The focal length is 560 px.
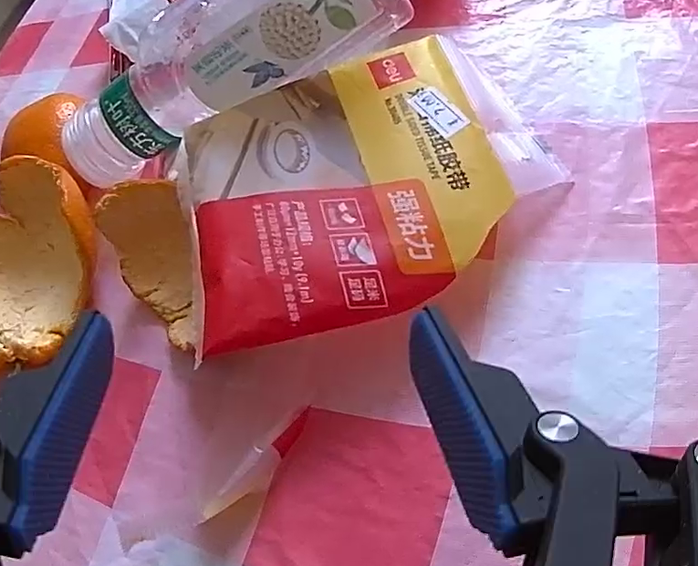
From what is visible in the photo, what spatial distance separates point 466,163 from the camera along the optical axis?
6.94 inches

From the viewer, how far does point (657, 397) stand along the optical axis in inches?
5.73

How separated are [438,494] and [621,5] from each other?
0.682 ft

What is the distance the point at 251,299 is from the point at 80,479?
0.347 feet

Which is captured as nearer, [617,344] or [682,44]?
[617,344]

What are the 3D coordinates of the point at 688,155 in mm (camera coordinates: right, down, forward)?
(123, -39, 171)

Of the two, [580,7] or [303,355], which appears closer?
[303,355]

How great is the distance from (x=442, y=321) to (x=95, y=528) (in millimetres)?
152

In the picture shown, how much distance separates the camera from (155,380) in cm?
20.0

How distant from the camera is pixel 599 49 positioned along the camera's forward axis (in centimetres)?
20.1

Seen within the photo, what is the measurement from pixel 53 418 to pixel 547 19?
23.4cm

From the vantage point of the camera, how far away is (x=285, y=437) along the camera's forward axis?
17.3 centimetres

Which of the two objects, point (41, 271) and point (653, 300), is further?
point (41, 271)

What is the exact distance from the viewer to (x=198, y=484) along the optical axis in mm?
178

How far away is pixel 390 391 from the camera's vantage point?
174mm

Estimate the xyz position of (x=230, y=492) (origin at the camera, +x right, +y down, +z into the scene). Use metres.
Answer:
(-0.034, 0.065, 0.161)

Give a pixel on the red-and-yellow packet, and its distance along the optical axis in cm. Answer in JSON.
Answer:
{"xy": [354, 209], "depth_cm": 17.3}

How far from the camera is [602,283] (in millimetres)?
166
